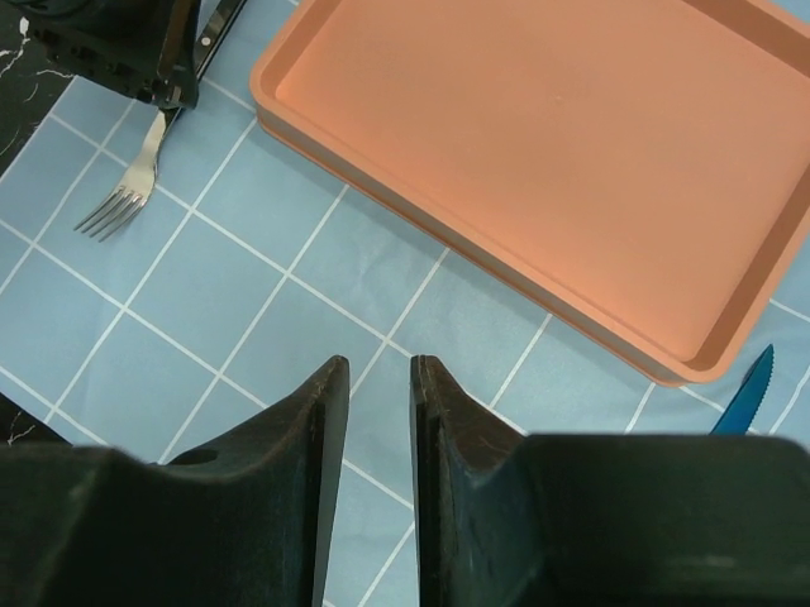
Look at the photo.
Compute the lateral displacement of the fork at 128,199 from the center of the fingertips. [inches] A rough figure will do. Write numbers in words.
Left by seven inches
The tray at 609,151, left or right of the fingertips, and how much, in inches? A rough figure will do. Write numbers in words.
Right by six inches
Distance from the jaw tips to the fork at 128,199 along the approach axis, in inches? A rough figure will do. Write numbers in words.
Eight inches
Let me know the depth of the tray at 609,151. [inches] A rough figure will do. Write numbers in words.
Thirteen inches
